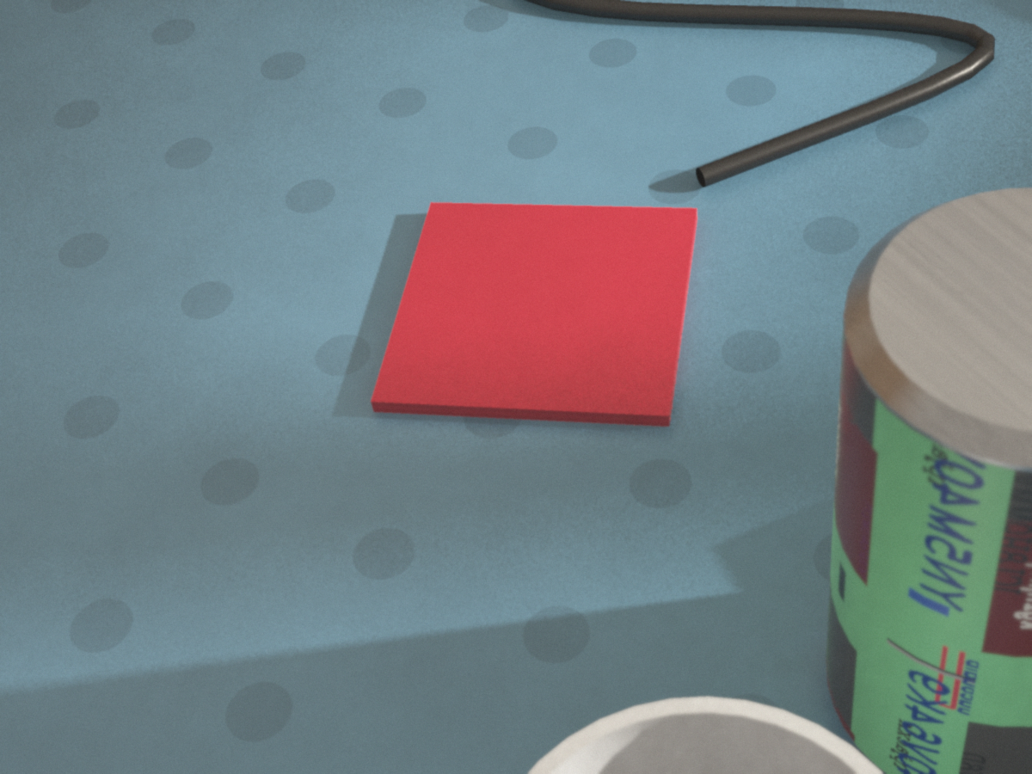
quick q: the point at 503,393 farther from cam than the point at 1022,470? yes
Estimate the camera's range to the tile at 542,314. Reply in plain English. Relative to the camera, the tile at 542,314 sits at a depth of 43.9 cm.
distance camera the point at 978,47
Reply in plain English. In camera coordinates, the point at 978,47 has a depth of 49.4 cm.
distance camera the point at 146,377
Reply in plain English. Measured from the camera, the point at 146,377 is 44.8 cm away.
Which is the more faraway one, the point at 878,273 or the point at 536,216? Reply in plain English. Depth comparison of the point at 878,273 and the point at 536,216: the farther is the point at 536,216.
